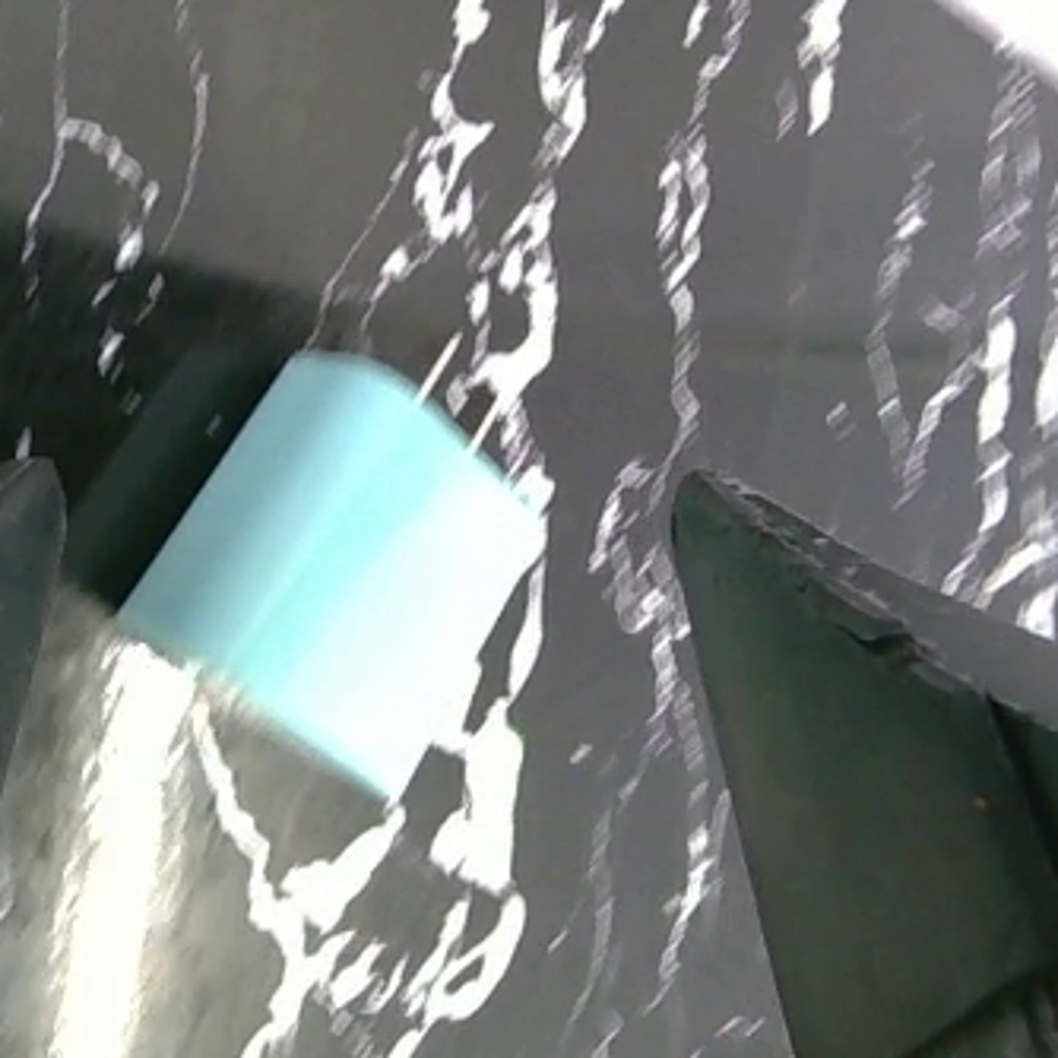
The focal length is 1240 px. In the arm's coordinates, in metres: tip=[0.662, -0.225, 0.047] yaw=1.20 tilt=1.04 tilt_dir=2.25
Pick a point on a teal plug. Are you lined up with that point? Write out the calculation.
Teal plug: pixel (340, 574)
Where the gripper would land if it went straight down: (340, 507)
Gap right in the picture ≈ 0.000 m
Gap up in the picture ≈ -0.009 m
Picture right, in the arm's axes = (cos(yaw), sin(yaw)) = (cos(1.20), sin(1.20)) = (0.362, 0.932)
Picture up, in the arm's axes = (-sin(yaw), cos(yaw)) = (-0.932, 0.362)
Move = gap right × picture right + gap up × picture up = 0.000 × (0.362, 0.932) + (-0.009) × (-0.932, 0.362) = (0.008, -0.003) m
Target = tip + move = (0.662, -0.225) + (0.008, -0.003) = (0.670, -0.228) m
Length of the move = √(0.008² + (-0.003)²) = 0.009 m
Lined up (within 0.02 m)? 0.009 < 0.02, so yes
